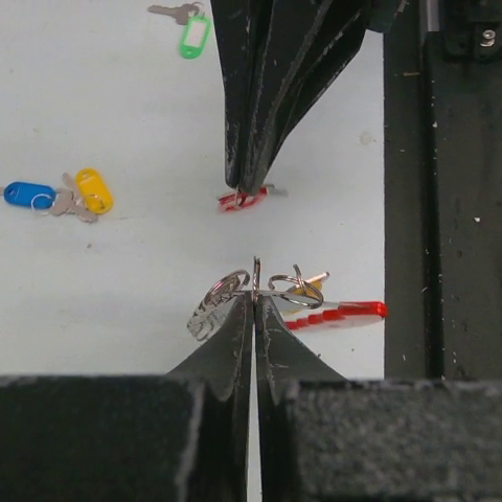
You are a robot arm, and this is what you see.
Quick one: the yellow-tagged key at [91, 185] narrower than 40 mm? Yes
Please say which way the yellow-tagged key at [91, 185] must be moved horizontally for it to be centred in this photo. Right
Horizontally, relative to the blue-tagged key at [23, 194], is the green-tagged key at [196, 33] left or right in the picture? Right
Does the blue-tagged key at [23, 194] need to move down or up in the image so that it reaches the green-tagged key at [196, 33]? Up
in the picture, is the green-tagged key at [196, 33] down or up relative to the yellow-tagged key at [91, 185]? Up
